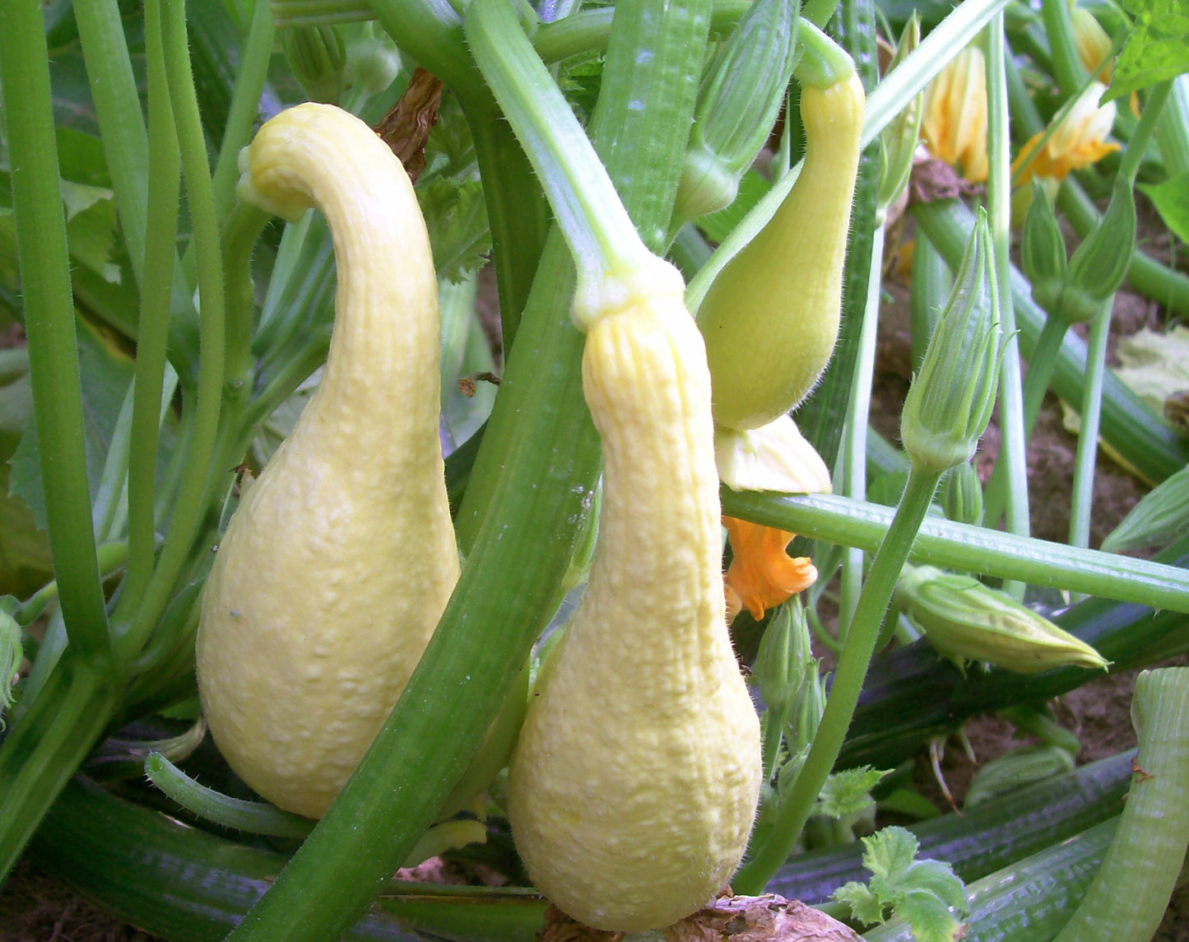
Determine the physical width of the wilted orange flower at 959,114. Reply in plain English.

Around 2.9 centimeters, I'd say.

Out of the green flower sepal at 987,623 and the yellow crookneck squash at 334,490, which has the greater longest dimension? Reply in plain English.

bigger is the yellow crookneck squash

Give me the longest visible dimension of the pointed green bud at 957,366. Reply in plain English.

Somewhere around 6.4 centimeters.

What distance is the hairy green stem at 842,687 from the camera at? Reply in plain English.

Estimated at 44.9 centimeters.

From this vantage point, how far off is the green flower sepal at 987,623? Reply in plain English.

About 53.8 centimeters from the camera.

